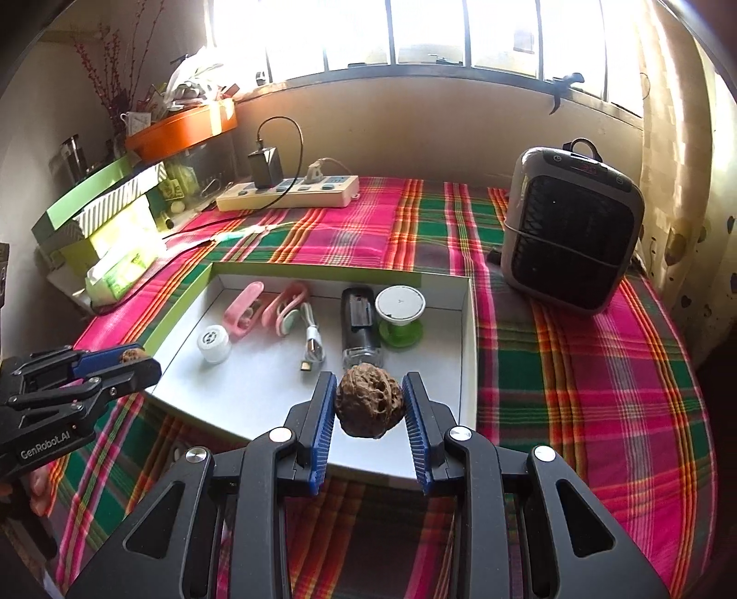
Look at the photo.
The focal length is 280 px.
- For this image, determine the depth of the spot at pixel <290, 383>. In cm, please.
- 18.9 cm from the camera.
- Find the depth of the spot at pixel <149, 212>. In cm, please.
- The depth is 40.3 cm.
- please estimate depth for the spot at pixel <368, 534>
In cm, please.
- Looks like 11.6 cm.
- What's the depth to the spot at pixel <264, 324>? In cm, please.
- I'd say 21.8 cm.
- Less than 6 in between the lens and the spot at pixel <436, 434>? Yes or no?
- yes
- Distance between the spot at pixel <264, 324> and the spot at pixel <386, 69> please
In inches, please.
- 19.7 in or so.
